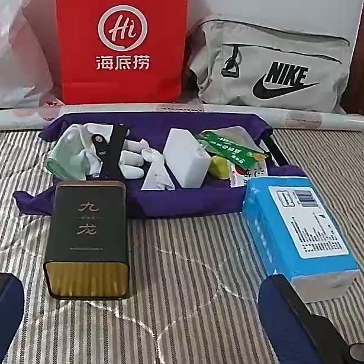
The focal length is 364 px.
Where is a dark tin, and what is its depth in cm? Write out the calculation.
Position in the image: (88, 239)
Edge pixels: (47, 239), (128, 239)
Span in pixels = 128 - 47 = 81 px
Actual span ≈ 7.8 cm
Distance = focal length · actual span / span in pixels = 364 · 7.8 / 81 = 35.1 cm
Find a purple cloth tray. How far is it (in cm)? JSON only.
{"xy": [183, 201], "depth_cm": 44.4}
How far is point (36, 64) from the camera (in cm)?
60.2
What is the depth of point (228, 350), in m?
0.318
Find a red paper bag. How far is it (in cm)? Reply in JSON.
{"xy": [121, 32], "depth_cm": 59.4}
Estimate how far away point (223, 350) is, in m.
0.319
